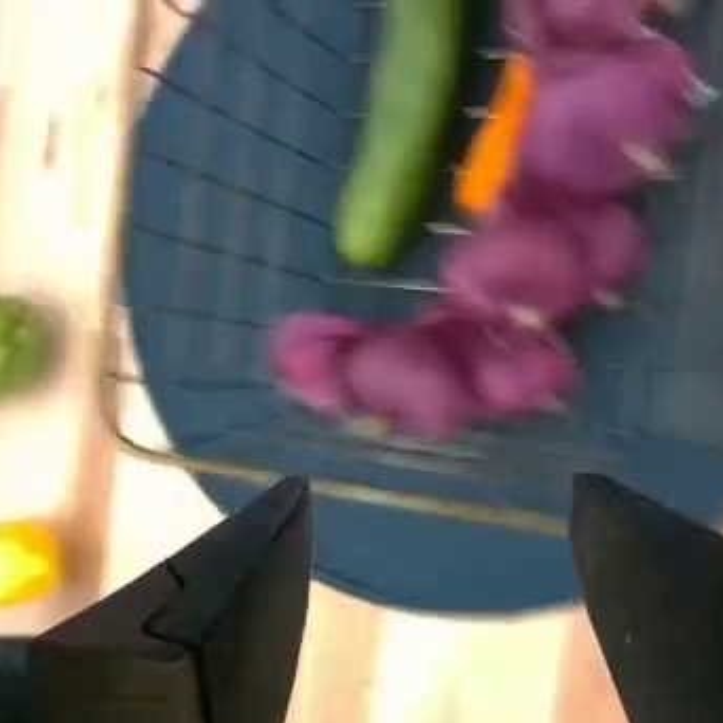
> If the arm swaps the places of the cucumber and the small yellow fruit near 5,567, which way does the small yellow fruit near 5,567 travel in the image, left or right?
right
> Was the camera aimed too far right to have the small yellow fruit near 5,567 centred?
yes
